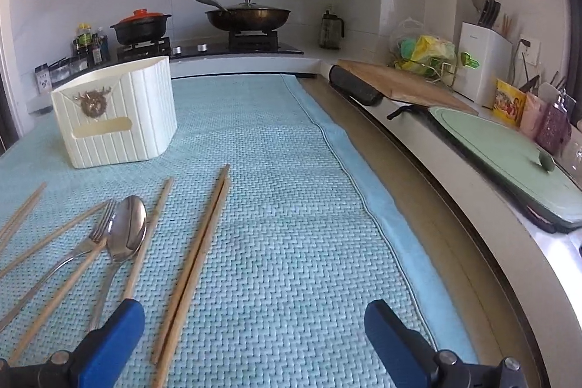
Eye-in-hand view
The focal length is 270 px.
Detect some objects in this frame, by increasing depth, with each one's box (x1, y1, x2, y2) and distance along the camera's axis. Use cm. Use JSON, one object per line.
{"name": "wooden chopstick", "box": [151, 165, 230, 364], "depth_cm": 16.7}
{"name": "wooden chopstick", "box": [120, 178, 175, 301], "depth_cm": 18.5}
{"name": "silver spoon", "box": [88, 196, 147, 331], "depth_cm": 21.1}
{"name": "white knife holder", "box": [52, 56, 177, 168], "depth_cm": 30.6}
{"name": "wooden cutting board", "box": [337, 60, 477, 115], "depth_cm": 34.5}
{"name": "black pot", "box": [111, 10, 171, 46], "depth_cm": 75.6}
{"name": "glass kettle", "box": [319, 10, 344, 50], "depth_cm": 94.2}

